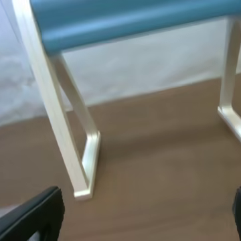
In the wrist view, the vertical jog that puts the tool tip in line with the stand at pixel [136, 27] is 5 cm up.
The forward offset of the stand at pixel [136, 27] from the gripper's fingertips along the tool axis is 23 cm.
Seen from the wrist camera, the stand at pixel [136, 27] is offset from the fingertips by 2 cm to the left.
